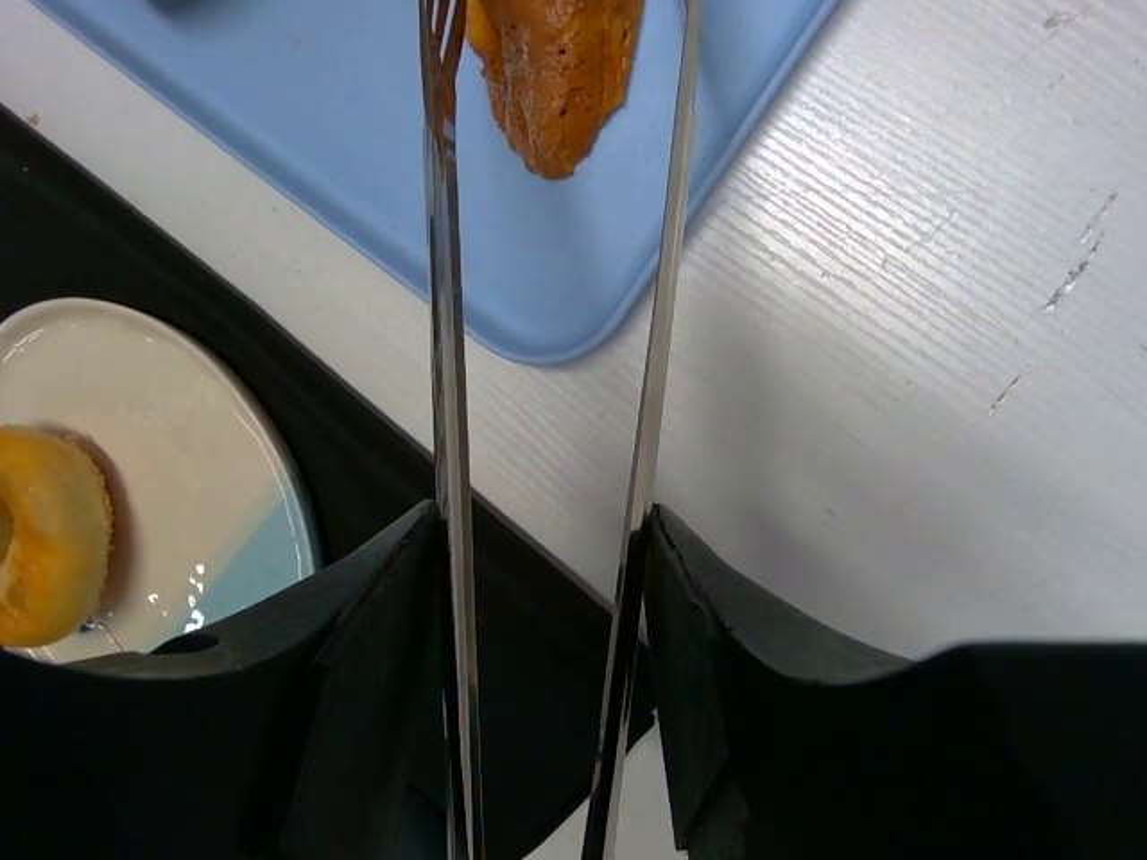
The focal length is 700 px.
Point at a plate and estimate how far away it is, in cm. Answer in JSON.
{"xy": [212, 527], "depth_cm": 28.7}
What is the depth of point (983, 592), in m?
0.217
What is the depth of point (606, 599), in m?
0.254
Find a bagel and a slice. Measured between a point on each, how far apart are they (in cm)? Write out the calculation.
Bagel: pixel (54, 493), depth ≈ 26.9 cm
Slice: pixel (556, 54), depth ≈ 21.0 cm
Difference in the image plane ≈ 23.9 cm
Depth difference = 26.9 − 21.0 = 5.9 cm
Total distance = √(difference in the image plane² + depth difference²) = √(23.9² + 5.9²) = 24.6 cm
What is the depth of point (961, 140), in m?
0.198
